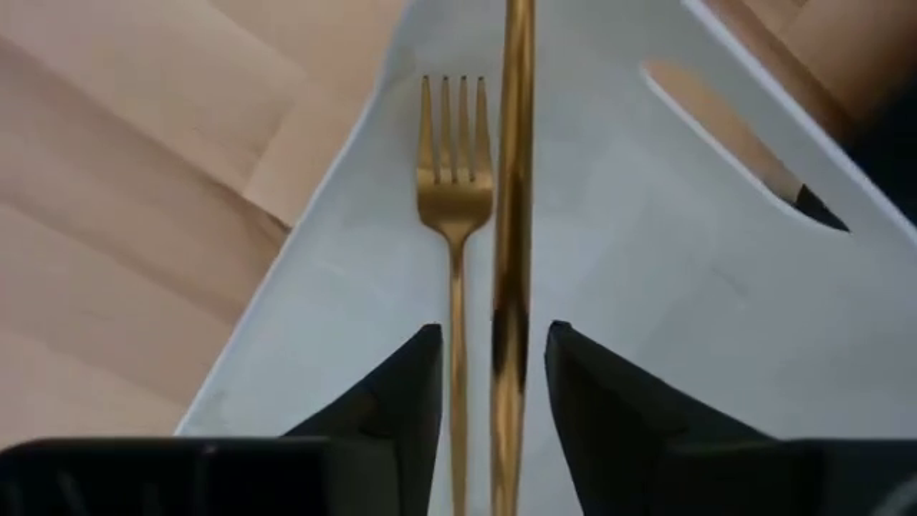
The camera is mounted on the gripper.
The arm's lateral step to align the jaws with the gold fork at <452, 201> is 0.5 in to the left.
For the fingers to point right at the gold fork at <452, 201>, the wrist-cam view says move up.
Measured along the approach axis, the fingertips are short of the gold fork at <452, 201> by 1.7 in.
